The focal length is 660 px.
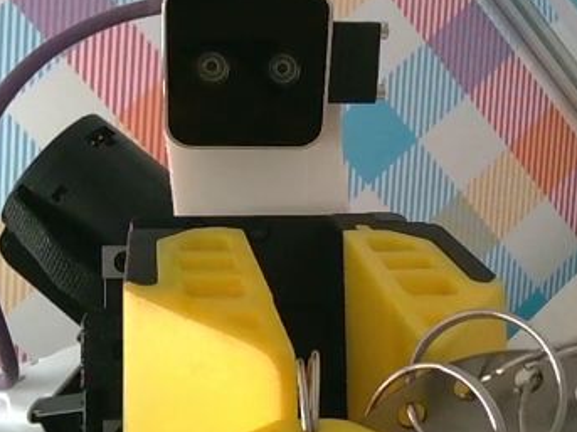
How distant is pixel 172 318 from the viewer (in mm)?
105

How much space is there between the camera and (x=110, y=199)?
0.240 meters

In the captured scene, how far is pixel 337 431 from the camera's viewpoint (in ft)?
0.279

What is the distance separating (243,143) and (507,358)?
0.094 m

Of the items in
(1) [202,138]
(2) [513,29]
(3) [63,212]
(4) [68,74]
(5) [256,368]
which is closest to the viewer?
(5) [256,368]

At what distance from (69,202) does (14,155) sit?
57.2cm

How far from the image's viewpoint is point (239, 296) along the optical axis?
118 mm

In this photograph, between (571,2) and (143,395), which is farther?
(571,2)

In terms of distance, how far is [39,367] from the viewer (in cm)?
34.6

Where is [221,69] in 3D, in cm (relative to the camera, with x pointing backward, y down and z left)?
(-17.0, -3.8, 1.7)

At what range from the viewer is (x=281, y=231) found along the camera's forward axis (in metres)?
0.172

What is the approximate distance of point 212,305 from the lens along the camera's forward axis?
11.2 centimetres

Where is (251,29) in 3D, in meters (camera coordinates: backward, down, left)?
(-0.167, -0.047, 0.009)

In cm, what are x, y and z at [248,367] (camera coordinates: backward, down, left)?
(-9.7, 2.2, 0.6)

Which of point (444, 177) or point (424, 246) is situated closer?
point (424, 246)

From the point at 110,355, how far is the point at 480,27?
2.539ft

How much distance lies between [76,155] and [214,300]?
0.146 metres

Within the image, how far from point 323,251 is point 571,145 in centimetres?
79.6

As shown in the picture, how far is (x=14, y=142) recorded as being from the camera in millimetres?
753

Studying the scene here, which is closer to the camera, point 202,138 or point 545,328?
point 202,138

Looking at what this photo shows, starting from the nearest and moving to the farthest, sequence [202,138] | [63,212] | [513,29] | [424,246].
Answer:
1. [424,246]
2. [202,138]
3. [63,212]
4. [513,29]

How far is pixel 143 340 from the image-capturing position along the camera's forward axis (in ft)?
0.357

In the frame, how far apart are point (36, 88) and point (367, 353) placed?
0.705 m
